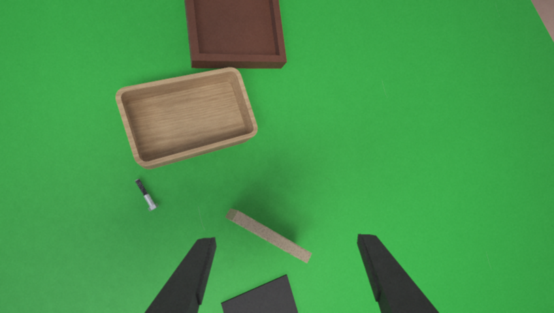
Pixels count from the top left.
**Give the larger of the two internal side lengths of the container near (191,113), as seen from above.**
roughly 0.081 metres

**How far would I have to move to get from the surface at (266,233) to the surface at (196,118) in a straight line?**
roughly 0.104 metres

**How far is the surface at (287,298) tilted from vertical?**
roughly 90 degrees

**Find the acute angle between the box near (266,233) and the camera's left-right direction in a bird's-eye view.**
roughly 30 degrees

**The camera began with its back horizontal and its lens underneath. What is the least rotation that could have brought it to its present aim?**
roughly 20 degrees

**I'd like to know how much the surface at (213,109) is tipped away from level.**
roughly 0 degrees

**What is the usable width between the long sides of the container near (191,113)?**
roughly 0.049 metres

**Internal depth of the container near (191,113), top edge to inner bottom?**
roughly 0.023 metres

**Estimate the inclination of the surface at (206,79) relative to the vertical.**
roughly 1 degree

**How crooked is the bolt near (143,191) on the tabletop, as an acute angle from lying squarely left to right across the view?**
roughly 59 degrees

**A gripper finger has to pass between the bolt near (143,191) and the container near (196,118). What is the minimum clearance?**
roughly 0.008 metres

